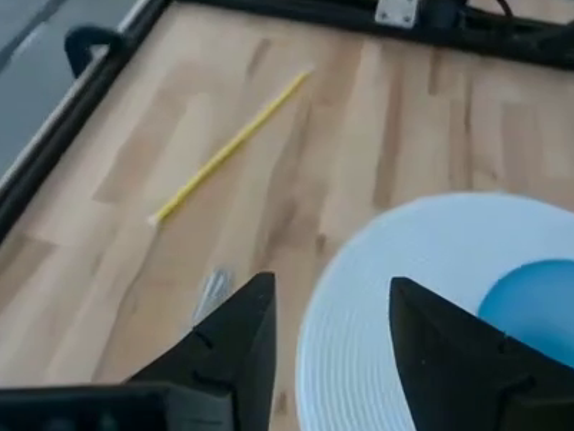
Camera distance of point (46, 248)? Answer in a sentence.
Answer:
The camera sees point (46, 248) at a depth of 16.3 inches.
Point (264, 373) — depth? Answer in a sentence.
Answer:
Seen from the camera, point (264, 373) lies at a depth of 3.3 inches.
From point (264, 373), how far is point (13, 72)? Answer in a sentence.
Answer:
Going straight from point (264, 373) to point (13, 72) covers 82.4 inches.
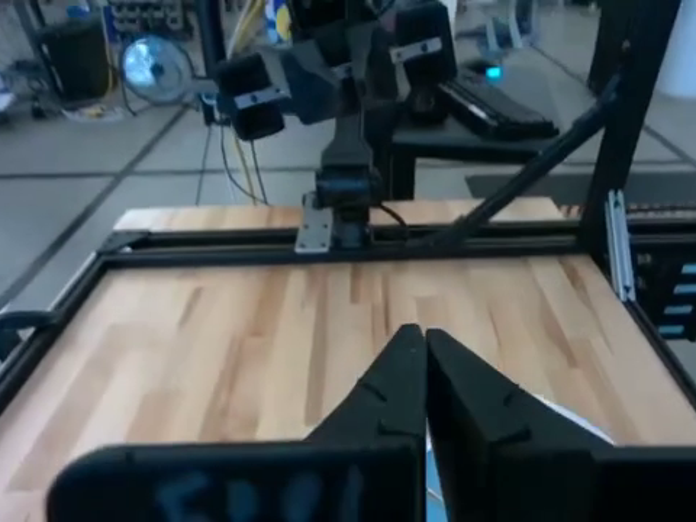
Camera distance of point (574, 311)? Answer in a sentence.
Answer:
The camera sees point (574, 311) at a depth of 23.0 inches.
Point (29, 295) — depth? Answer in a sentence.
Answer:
Seen from the camera, point (29, 295) lies at a depth of 80.8 inches.
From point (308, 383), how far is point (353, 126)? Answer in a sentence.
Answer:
Going straight from point (308, 383) to point (353, 126) covers 14.1 inches.
